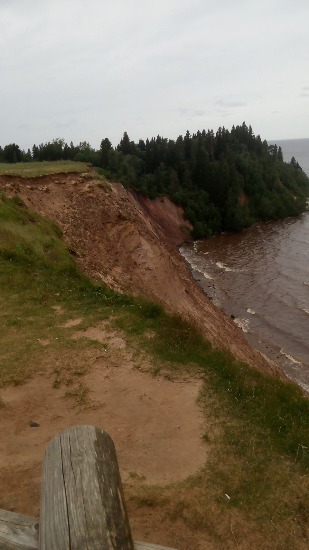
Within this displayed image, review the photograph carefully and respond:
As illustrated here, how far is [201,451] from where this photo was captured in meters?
4.61

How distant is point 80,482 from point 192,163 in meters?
56.3

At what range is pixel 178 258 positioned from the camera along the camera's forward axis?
2225 centimetres

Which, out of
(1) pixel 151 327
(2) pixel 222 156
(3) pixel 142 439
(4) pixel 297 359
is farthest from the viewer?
(2) pixel 222 156

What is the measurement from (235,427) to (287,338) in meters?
14.9

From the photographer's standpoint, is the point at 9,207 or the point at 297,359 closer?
the point at 9,207

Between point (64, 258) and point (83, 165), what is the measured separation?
1274cm

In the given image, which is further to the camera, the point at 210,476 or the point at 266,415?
the point at 266,415

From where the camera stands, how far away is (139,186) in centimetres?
4256

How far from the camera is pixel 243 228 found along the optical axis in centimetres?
5244

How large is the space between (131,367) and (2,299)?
3.80 metres

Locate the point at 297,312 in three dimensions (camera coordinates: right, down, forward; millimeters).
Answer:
(8790, 2269, 22000)

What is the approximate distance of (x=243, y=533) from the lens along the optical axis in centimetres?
365

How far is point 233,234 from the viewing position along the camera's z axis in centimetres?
4978

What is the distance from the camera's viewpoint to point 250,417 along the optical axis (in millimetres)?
5246

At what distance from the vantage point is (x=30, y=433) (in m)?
4.86

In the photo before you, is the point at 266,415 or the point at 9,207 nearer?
the point at 266,415

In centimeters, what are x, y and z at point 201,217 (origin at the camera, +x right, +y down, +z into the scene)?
(653, -797, 4938)

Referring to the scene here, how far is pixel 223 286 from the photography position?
27547mm

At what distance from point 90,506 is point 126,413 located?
3.14 m

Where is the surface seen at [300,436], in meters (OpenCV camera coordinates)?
(2.03, 2.25, 5.00)

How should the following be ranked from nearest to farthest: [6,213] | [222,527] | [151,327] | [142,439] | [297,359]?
[222,527] → [142,439] → [151,327] → [6,213] → [297,359]

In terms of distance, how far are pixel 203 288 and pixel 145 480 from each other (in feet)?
75.8
